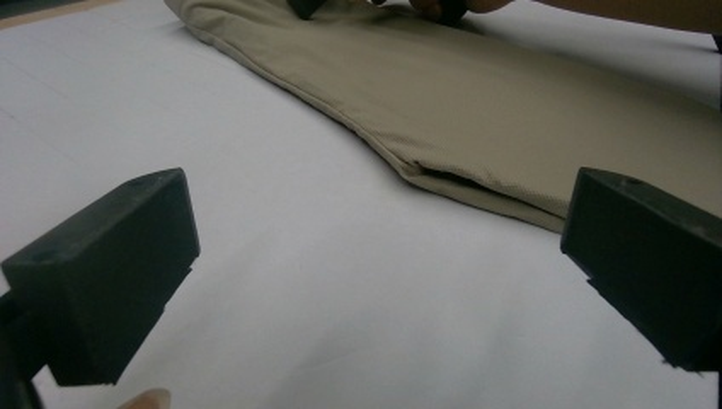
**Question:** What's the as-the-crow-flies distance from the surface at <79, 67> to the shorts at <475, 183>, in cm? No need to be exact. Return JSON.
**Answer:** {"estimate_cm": 29}

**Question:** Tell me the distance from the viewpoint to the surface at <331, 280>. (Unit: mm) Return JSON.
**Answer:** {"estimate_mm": 143}

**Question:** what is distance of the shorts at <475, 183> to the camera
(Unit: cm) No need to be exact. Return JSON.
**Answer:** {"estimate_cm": 18}

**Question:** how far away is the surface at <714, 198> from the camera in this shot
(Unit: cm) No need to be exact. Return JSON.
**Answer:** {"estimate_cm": 18}

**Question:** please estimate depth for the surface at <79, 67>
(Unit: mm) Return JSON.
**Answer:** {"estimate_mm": 266}

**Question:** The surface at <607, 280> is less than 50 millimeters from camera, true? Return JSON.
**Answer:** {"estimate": false}

